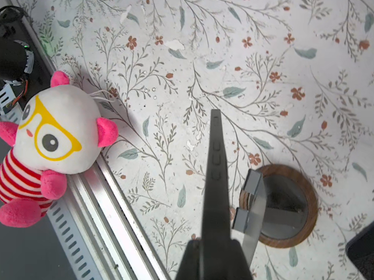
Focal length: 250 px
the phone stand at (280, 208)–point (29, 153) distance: 0.321 meters
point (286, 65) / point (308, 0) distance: 0.083 meters
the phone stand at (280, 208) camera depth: 0.288 meters
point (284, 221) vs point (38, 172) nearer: point (284, 221)
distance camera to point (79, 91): 0.364 meters
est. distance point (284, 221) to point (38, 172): 0.321 meters
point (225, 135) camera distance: 0.337 meters
